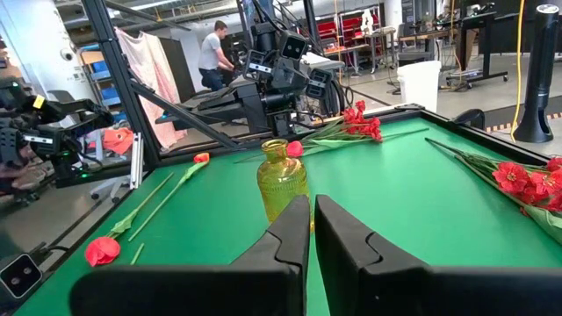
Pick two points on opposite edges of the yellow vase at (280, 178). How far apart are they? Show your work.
True size ≈ 6.3 cm
Edge pixels: (258, 185), (306, 171)
Apparent size = √((306 − 258)² + (185 − 171)²) = 50 px
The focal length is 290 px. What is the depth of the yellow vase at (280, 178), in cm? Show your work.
Distance from the camera = focal length × true size ÷ apparent size = 290 × 6.3 ÷ 50 = 36.5 cm
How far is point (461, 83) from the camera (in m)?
4.399
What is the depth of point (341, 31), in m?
5.357
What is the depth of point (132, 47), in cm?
395.1
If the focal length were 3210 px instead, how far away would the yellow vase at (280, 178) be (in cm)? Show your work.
Distance from the camera = focal length × true size ÷ apparent size = 3210 × 6.3 ÷ 50 = 404.5 cm
